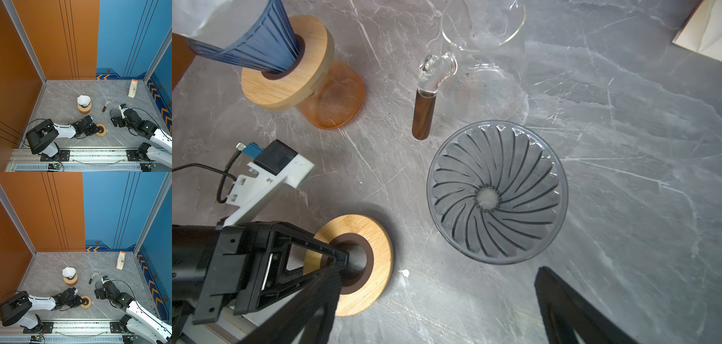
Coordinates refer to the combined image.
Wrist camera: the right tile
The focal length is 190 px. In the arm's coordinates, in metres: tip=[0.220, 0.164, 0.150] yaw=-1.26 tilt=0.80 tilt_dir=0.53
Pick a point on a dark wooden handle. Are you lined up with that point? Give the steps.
Dark wooden handle: at (422, 113)
Where the gripper would land if it went straight down: (464, 251)
Error right in the image ≈ -0.033 m
Error up in the image ≈ 0.133 m
Image right, in the arm's axes = (cos(yaw), sin(yaw)) = (cos(-1.26), sin(-1.26)) = (0.306, -0.952)
Image up, in the arm's axes = (-sin(yaw), cos(yaw)) = (0.952, 0.306)
Move = error right × image right + error up × image up = -0.033 × (0.306, -0.952) + 0.133 × (0.952, 0.306) = (0.117, 0.072) m
Goal = tip + move = (0.220, 0.164) + (0.117, 0.072) = (0.337, 0.236) m
Length of the move = √(0.117² + 0.072²) = 0.137 m
Lined up (within 0.02 m)? 0.137 ≥ 0.02, so no
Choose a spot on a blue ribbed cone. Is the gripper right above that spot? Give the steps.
Blue ribbed cone: at (255, 44)
Where the gripper would land if it went straight down: (464, 251)
Error right in the image ≈ -0.169 m
Error up in the image ≈ 0.172 m
Image right, in the arm's axes = (cos(yaw), sin(yaw)) = (cos(-1.26), sin(-1.26)) = (0.306, -0.952)
Image up, in the arm's axes = (-sin(yaw), cos(yaw)) = (0.952, 0.306)
Move = error right × image right + error up × image up = -0.169 × (0.306, -0.952) + 0.172 × (0.952, 0.306) = (0.112, 0.214) m
Goal = tip + move = (0.220, 0.164) + (0.112, 0.214) = (0.332, 0.378) m
Length of the move = √(0.112² + 0.214²) = 0.242 m
Lined up (within 0.02 m)? 0.242 ≥ 0.02, so no
